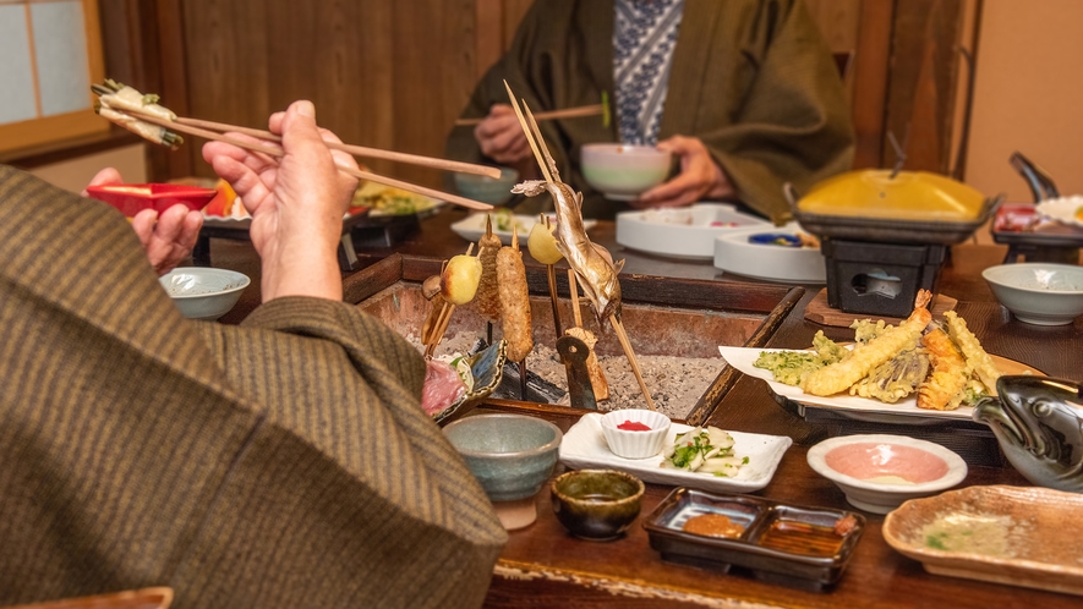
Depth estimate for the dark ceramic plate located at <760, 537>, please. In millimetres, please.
about 1061mm

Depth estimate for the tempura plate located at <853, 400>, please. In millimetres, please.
about 1257mm

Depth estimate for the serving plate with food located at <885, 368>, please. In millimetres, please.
about 1276mm

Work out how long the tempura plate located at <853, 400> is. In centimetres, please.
about 24.4cm

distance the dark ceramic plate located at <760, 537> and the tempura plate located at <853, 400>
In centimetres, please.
about 23.2cm

